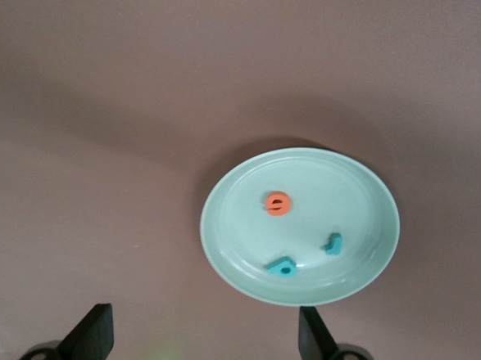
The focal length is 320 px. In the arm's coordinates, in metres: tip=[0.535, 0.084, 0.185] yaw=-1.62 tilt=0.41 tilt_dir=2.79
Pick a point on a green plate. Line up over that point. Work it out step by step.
Green plate: pixel (338, 196)
Where the gripper would land: (239, 175)
Offset right in the picture ≈ 0.099 m
Offset up in the picture ≈ -0.022 m
Picture right, in the arm's axes = (cos(yaw), sin(yaw)) = (cos(-1.62), sin(-1.62)) = (-0.049, -0.999)
Picture up, in the arm's axes = (-sin(yaw), cos(yaw)) = (0.999, -0.049)
Move = offset right * picture right + offset up * picture up = 0.099 * (-0.049, -0.999) + (-0.022) * (0.999, -0.049) = (-0.027, -0.098) m
Goal = tip + move = (0.535, 0.084) + (-0.027, -0.098) = (0.508, -0.014) m
Distance to move = sqrt((-0.027)^2 + (-0.098)^2) = 0.102 m
Lined up to begin with (within 0.02 m)? 0.102 >= 0.02, so no
